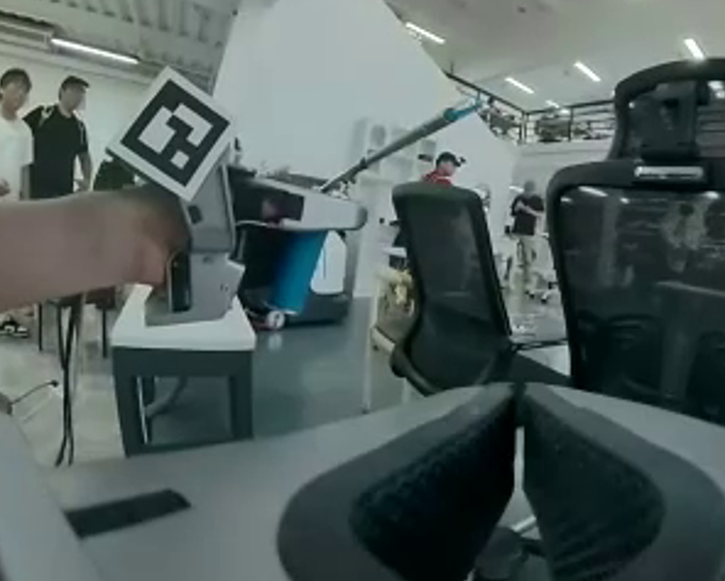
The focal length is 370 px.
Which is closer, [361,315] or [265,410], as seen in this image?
[265,410]

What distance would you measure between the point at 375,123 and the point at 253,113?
1.360 metres

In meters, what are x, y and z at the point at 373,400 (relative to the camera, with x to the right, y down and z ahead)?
(0.037, 0.536, 1.905)

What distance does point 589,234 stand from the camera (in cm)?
51.5

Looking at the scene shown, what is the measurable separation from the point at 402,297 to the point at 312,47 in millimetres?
3270

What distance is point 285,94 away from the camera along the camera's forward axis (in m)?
3.455

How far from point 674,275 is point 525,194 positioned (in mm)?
5185

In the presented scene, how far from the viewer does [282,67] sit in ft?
11.015

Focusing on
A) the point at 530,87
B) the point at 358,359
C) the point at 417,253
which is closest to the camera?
the point at 417,253

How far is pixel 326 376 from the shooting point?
2.187 m

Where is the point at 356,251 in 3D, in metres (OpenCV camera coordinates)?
(-0.071, -0.400, 4.010)

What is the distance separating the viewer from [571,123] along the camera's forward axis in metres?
5.403

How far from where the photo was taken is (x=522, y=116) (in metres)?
6.082

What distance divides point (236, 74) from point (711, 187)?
134.35 inches

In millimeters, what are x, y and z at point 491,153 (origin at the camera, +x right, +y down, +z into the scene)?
(1768, -1970, 4905)

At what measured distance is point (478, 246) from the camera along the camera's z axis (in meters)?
0.769

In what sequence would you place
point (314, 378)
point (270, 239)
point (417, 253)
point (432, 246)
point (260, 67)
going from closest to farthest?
point (270, 239), point (432, 246), point (417, 253), point (314, 378), point (260, 67)

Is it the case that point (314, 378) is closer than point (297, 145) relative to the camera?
Yes

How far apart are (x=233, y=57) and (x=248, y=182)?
325.1cm

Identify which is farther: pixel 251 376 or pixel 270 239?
pixel 251 376

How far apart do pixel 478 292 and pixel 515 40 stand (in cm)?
736.3

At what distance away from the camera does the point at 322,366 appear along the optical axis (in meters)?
2.309

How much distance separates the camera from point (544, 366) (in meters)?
1.224
